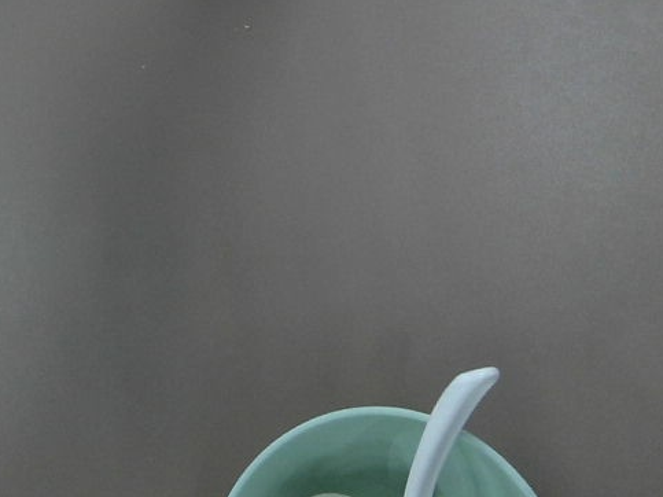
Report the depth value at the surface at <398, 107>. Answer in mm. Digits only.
358
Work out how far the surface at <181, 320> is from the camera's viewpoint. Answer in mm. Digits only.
341
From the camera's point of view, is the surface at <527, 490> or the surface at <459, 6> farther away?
surface at <459, 6>
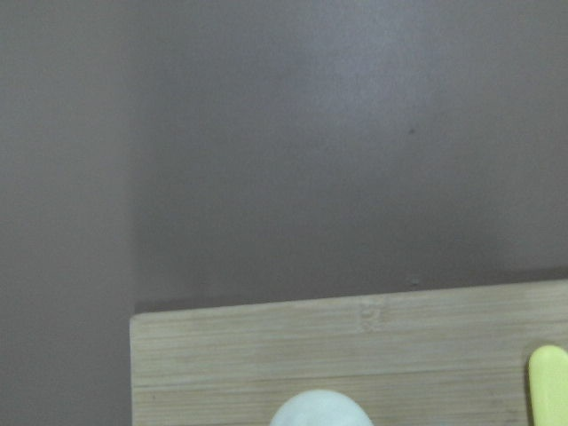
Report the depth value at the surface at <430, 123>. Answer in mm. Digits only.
262
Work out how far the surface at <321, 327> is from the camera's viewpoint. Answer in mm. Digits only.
235
